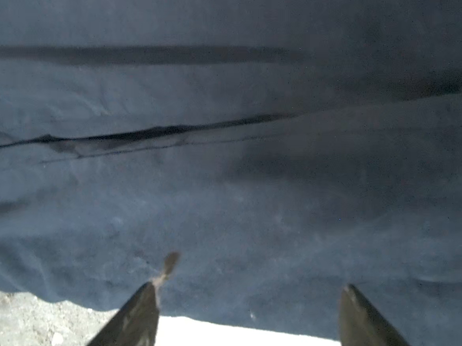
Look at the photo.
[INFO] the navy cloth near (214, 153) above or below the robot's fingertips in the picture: Above.
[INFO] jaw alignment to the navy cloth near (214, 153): Left: 0.02 meters, then up: 0.02 meters.
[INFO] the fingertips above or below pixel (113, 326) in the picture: Above.
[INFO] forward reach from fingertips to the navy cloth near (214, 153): 0.07 meters.
